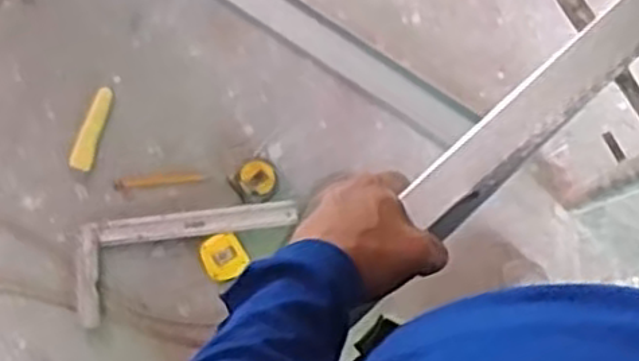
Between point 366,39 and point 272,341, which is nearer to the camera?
point 272,341

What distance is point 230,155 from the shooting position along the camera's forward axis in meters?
1.356

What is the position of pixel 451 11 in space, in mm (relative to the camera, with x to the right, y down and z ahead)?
(211, -270, 1364)

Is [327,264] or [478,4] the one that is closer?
[327,264]

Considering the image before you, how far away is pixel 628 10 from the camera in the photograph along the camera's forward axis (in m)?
0.536

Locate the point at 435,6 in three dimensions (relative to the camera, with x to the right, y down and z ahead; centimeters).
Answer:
(18.5, -27.9, 136.6)

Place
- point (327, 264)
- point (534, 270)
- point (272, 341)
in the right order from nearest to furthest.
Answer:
point (272, 341), point (327, 264), point (534, 270)

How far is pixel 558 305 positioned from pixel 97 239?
1074 mm

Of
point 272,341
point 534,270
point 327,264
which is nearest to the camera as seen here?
point 272,341

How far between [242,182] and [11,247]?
362 mm

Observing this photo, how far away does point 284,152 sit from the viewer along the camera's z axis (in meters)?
1.357

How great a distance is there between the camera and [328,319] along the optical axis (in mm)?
491

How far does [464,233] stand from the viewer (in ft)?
4.470

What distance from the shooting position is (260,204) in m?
1.324

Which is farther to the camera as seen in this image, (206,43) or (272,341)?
(206,43)

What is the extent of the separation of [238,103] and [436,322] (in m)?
1.026

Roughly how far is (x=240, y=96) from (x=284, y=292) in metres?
0.899

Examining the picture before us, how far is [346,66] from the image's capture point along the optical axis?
1348 mm

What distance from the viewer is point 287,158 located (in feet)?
4.443

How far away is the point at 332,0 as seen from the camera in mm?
1383

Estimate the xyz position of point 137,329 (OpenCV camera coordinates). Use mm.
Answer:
(-269, 220, 1308)

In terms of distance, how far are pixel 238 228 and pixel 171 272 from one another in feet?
0.400

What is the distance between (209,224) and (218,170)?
0.090 metres
